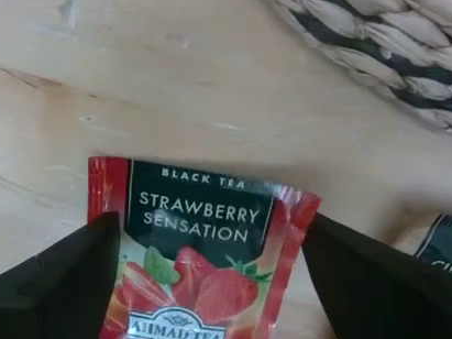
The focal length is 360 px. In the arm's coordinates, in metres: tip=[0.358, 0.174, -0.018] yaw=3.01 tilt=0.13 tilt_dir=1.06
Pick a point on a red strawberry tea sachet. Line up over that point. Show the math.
Red strawberry tea sachet: at (213, 226)
Going straight down, the gripper lands at: (211, 224)
Error right in the picture ≈ 0.000 m
Error up in the picture ≈ 0.011 m
Picture right, in the arm's axes = (cos(yaw), sin(yaw)) = (cos(3.01), sin(3.01)) = (-0.991, 0.131)
Picture up, in the arm's axes = (-sin(yaw), cos(yaw)) = (-0.131, -0.991)
Move = error right × picture right + error up × picture up = 0.000 × (-0.991, 0.131) + 0.011 × (-0.131, -0.991) = (-0.001, -0.011) m
New position = tip + move = (0.358, 0.174) + (-0.001, -0.011) = (0.357, 0.163) m
Length of the move = √((-0.001)² + (-0.011)²) = 0.011 m
Lined up before the move (within 0.02 m)? 0.011 < 0.02, so yes
